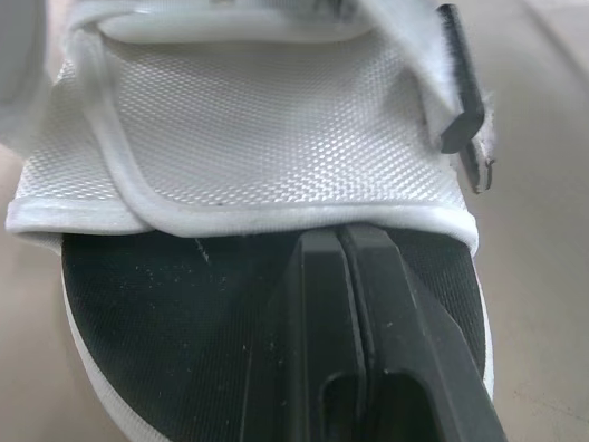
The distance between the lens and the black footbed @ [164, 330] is 9.1 centimeters.
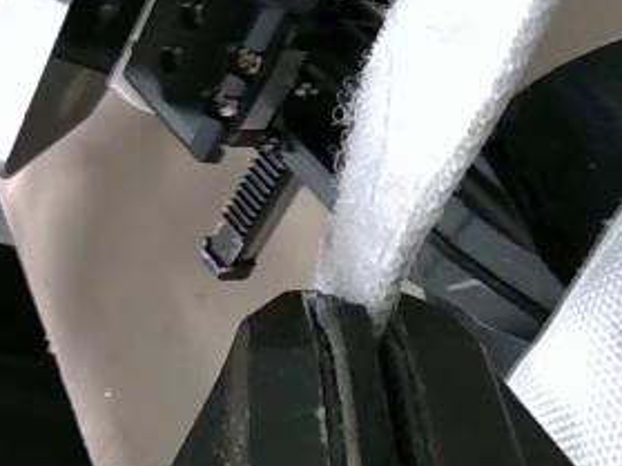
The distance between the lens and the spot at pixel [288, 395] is 6.8 centimeters.
